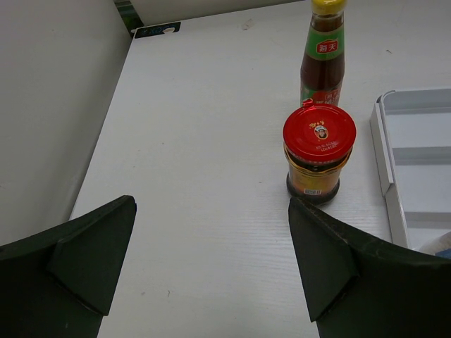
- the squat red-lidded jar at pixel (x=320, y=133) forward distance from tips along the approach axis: 11.0 centimeters.
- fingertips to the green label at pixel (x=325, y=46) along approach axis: 21.0 centimeters.
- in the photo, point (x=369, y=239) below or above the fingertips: Below.
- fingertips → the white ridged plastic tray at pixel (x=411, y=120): 36.1 centimeters.
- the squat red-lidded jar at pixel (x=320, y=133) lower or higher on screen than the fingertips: Higher.
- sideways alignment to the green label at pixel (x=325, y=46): 11.7 centimeters to the right.
